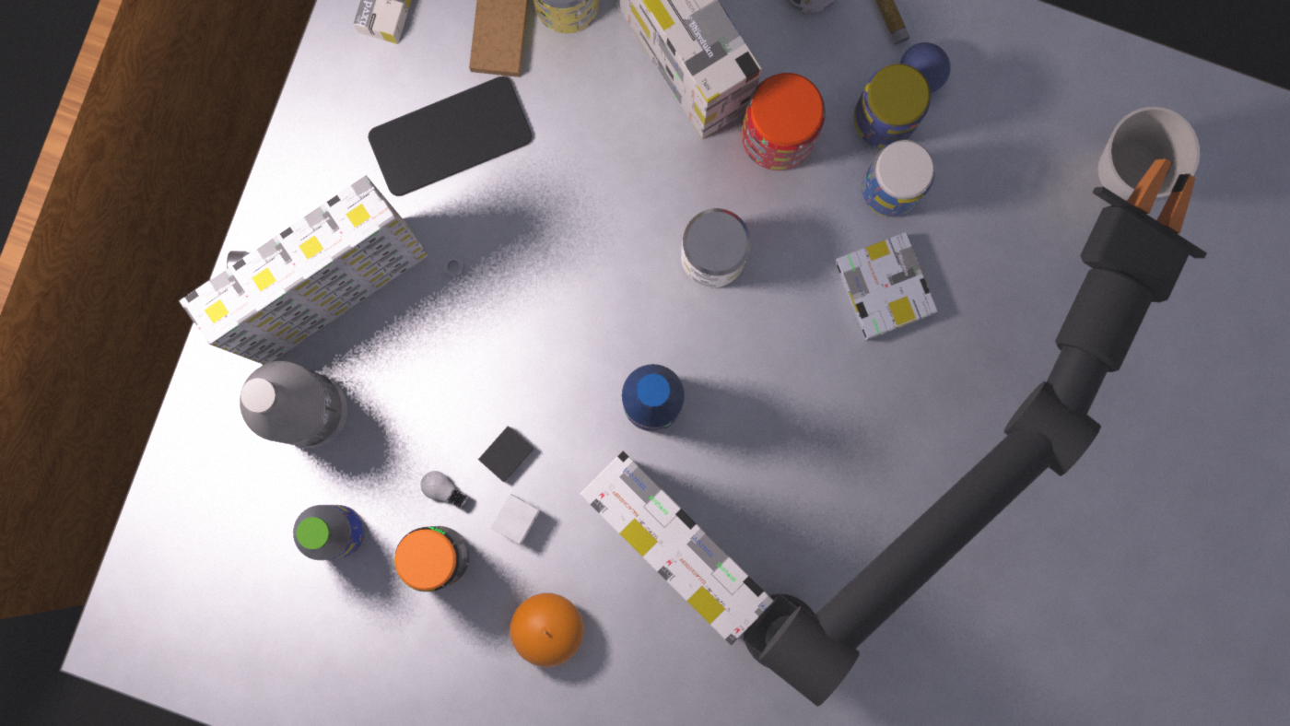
From the lens, the bulb near (x=441, y=489) is about 2.19 metres away.
Along the camera's viewing axis, the block near (x=515, y=519) is 2.18 metres out.
From where the picture was taken, the ball near (x=929, y=63) is about 2.20 metres away.
The picture puts the box near (x=676, y=547) at a depth of 1.93 metres.
The camera's distance to pixel (x=879, y=136) comes out to 2.18 metres.
